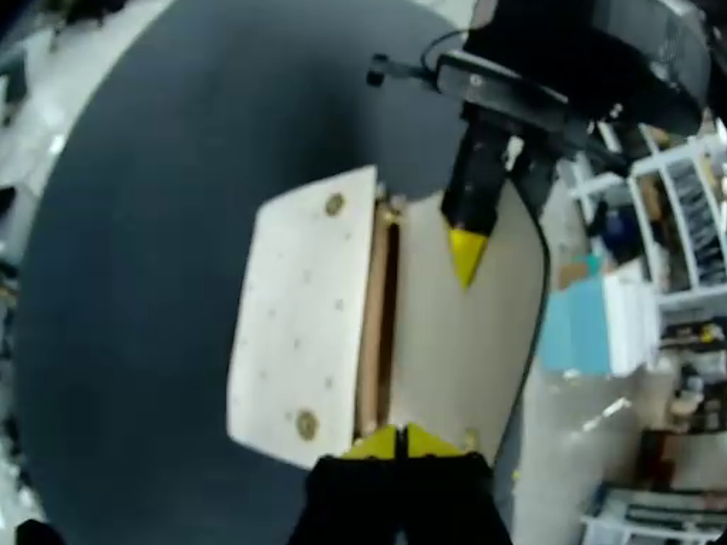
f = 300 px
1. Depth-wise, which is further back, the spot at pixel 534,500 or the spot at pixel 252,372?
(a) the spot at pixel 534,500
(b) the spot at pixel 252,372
(a)
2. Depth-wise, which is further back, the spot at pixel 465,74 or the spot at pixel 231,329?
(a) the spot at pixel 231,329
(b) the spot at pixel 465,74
(a)
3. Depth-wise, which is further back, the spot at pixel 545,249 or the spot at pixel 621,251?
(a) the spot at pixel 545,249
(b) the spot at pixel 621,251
(b)
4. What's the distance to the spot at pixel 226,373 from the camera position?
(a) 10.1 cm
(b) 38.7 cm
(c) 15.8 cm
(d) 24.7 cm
(d)
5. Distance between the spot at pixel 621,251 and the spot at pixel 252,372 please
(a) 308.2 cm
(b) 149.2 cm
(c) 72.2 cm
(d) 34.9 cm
(a)
